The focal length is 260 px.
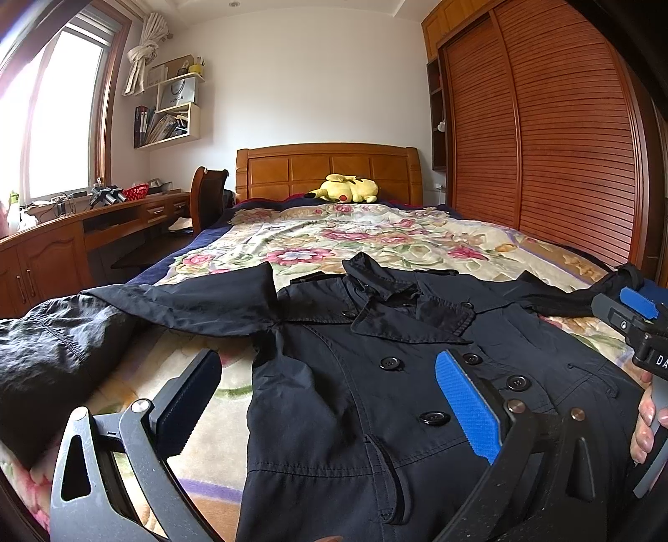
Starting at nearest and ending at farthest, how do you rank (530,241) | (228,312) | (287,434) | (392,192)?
(287,434) → (228,312) → (530,241) → (392,192)

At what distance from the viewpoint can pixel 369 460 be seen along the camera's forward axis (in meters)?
0.14

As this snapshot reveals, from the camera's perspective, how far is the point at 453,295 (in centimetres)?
41.7

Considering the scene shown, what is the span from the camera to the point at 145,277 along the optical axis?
1.870ft

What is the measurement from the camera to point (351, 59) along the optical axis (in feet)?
4.84

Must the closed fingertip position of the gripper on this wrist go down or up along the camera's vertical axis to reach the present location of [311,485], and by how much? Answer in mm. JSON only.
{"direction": "down", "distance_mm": 91}

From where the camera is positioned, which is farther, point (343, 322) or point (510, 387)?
point (343, 322)

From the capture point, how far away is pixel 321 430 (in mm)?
168

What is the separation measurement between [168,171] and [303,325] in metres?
2.08

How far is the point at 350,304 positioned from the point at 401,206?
140.0 centimetres

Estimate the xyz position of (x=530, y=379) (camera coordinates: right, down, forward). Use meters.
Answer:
(0.191, 0.093, 0.173)

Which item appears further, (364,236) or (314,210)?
(314,210)

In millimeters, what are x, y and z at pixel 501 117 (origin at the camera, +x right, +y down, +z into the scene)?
(872, -819, 871)

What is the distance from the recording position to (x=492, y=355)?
0.26 metres

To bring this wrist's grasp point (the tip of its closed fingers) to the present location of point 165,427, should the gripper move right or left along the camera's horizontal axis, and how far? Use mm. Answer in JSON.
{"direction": "left", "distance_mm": 49}

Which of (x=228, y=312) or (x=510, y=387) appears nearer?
(x=510, y=387)

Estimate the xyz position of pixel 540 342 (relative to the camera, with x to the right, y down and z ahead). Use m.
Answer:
(0.293, 0.085, 0.258)

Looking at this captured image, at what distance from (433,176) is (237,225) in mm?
1556

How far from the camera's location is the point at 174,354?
290 mm

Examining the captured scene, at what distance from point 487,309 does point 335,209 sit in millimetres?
1229

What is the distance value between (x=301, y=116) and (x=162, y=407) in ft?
6.67

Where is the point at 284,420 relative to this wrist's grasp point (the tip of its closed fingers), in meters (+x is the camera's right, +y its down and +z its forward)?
(-0.034, 0.076, 0.050)

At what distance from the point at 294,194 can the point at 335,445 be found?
5.340 feet

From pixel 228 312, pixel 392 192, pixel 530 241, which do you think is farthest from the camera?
pixel 392 192

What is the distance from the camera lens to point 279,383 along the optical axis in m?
0.24

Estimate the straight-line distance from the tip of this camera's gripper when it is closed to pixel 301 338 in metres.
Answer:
0.18

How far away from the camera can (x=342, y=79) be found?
1.54 meters
